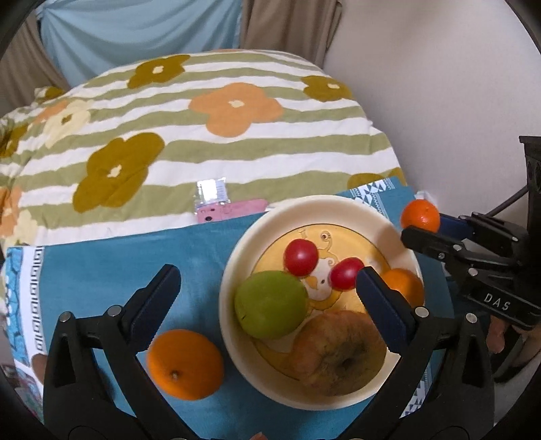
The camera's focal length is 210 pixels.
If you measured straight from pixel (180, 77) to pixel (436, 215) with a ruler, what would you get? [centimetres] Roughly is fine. 87 centimetres
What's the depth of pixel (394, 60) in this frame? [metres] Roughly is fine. 0.58 metres
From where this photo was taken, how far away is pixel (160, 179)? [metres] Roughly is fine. 0.42 metres
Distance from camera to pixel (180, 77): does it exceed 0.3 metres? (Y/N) Y
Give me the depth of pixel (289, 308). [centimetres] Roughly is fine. 12 centimetres
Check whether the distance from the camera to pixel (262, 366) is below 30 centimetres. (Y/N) Y
